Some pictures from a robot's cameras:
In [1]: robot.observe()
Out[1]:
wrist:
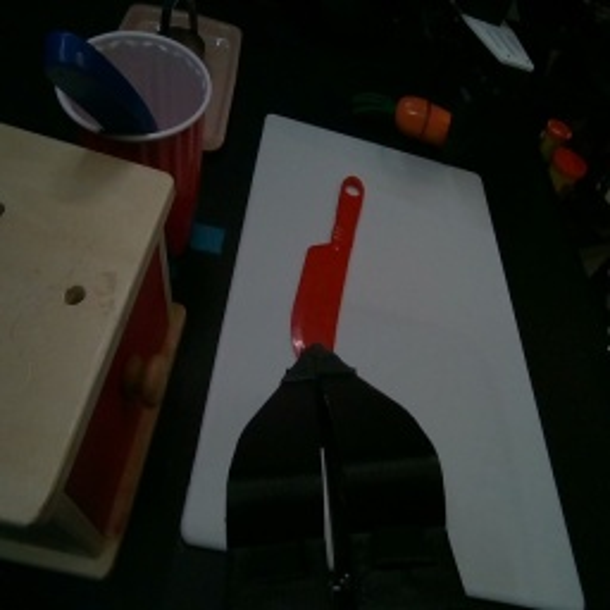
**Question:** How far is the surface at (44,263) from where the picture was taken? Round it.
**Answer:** 0.17 m

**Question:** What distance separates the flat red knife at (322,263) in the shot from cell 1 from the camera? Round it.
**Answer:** 0.35 m

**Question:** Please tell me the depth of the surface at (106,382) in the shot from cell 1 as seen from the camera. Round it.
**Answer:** 0.19 m

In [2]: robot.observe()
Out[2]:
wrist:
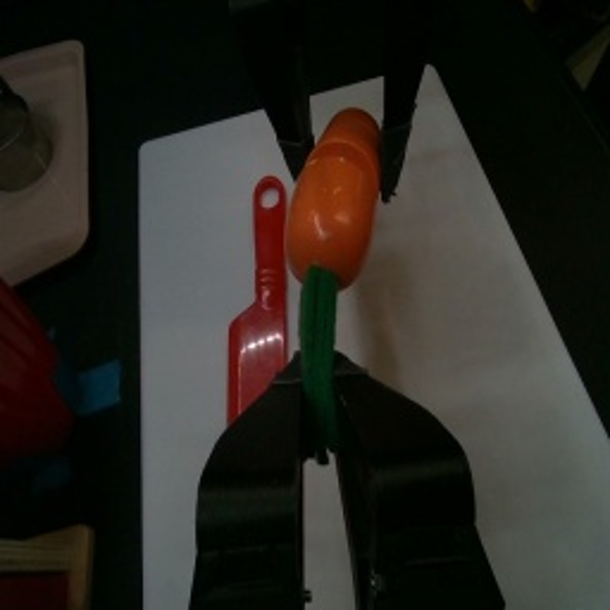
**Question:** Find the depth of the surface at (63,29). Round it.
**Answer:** 0.40 m

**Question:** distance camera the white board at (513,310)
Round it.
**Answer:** 0.26 m

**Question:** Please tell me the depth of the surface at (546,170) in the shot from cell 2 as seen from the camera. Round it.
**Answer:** 0.30 m

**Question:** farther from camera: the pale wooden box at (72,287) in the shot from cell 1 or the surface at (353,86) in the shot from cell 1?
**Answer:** the surface at (353,86) in the shot from cell 1

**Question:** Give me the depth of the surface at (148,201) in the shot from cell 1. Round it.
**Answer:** 0.20 m

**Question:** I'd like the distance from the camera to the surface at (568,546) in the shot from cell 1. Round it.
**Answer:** 0.28 m

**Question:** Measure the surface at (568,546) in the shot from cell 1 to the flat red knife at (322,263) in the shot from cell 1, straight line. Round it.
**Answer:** 0.25 m

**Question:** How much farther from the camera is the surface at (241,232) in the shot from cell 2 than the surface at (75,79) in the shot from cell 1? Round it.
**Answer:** 0.11 m

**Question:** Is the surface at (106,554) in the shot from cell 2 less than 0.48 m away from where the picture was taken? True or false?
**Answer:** true

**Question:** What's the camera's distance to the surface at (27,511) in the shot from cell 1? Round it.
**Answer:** 0.13 m

